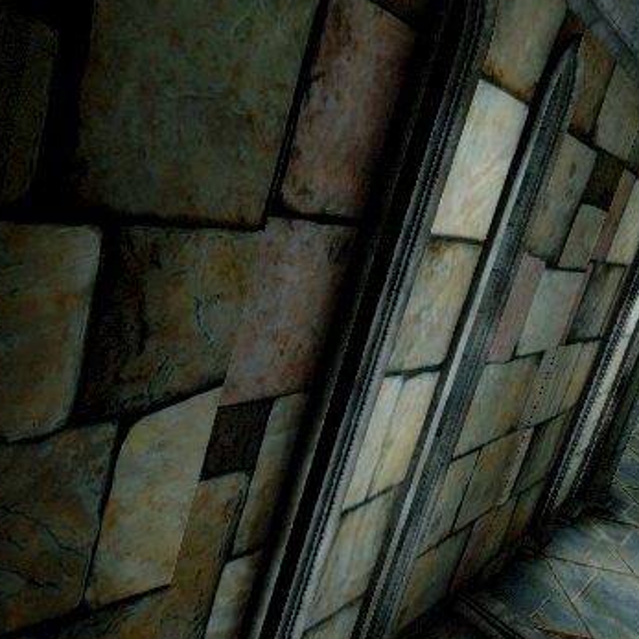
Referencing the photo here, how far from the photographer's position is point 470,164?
2.35 m

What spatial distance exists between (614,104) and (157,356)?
297cm

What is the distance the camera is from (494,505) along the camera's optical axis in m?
4.38

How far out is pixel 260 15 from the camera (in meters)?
1.40

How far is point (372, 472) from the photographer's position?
2751 millimetres

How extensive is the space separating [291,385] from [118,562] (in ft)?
2.41

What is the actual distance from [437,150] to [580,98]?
1.29 m

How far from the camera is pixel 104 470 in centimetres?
166

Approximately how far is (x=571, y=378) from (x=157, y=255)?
402 centimetres

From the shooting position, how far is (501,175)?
2.58 m

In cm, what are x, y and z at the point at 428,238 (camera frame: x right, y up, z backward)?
(42, 32, -224)

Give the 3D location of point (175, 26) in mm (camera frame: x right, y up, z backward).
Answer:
(-329, 673, -1295)

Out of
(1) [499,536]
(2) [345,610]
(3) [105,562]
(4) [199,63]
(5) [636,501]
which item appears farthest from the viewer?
(5) [636,501]

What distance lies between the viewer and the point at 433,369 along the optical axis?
2.81 meters

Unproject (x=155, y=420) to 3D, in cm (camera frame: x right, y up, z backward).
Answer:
(-46, -28, -170)

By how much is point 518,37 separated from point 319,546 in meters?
2.22

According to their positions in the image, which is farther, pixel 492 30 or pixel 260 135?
pixel 492 30

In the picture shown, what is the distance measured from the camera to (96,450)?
63.8 inches

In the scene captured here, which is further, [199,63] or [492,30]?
[492,30]

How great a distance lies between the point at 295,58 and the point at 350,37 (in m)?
0.21

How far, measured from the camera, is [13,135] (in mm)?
1193

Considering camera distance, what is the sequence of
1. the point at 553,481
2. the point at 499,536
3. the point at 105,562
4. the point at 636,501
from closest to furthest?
the point at 105,562 < the point at 499,536 < the point at 553,481 < the point at 636,501

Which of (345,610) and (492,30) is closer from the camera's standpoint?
(492,30)
